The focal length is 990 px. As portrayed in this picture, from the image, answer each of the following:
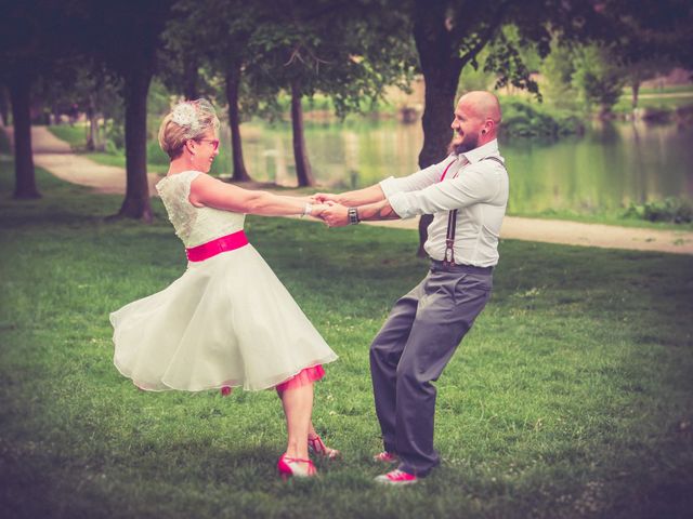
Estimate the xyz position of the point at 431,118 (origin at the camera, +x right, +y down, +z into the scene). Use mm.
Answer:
(1199, -1993, 13938)

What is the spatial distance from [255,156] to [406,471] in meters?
49.3

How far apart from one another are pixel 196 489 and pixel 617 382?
3886mm

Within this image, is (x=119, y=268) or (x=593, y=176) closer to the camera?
(x=119, y=268)

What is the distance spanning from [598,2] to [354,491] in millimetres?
10057

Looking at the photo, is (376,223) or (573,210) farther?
(573,210)

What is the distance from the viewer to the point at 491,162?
549 centimetres

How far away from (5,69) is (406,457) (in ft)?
55.3

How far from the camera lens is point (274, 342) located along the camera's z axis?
5.56 metres

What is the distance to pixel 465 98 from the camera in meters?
5.47

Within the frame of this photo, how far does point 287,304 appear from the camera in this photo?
5738mm

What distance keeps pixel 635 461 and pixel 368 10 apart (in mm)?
8660

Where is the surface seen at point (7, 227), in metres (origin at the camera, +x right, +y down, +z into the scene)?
(-6.80, -0.64, 19.81)

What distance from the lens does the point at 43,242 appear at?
17.2 meters

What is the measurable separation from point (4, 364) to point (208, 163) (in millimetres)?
3909

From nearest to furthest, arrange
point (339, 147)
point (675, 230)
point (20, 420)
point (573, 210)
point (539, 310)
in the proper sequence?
point (20, 420), point (539, 310), point (675, 230), point (573, 210), point (339, 147)

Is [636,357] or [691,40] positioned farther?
[691,40]

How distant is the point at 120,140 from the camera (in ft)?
178

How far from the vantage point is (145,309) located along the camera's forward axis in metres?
6.10

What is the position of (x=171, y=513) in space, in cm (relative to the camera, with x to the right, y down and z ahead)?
(-90, 131, 509)

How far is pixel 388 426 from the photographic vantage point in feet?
19.5

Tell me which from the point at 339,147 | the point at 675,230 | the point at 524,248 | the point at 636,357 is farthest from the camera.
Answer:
the point at 339,147

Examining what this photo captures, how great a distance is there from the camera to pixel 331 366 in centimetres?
865
